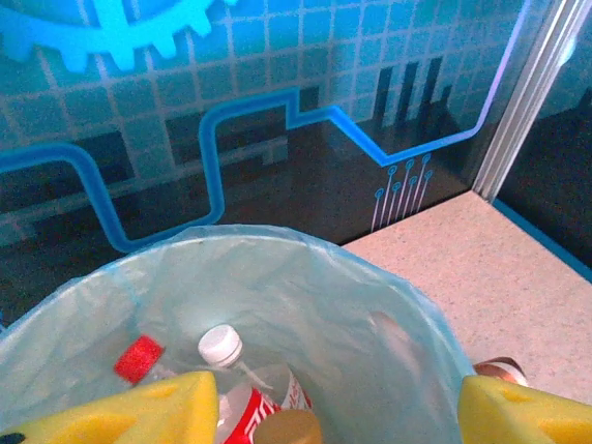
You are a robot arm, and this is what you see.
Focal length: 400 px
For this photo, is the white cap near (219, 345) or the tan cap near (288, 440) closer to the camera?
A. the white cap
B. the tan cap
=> B
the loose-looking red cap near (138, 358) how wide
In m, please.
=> 0.020 metres
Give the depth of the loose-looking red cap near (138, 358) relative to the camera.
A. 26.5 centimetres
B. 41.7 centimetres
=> A
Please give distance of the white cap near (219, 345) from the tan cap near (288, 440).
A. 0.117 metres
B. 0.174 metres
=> A
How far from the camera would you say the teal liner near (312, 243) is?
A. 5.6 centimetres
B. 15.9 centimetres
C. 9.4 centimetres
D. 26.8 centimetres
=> D
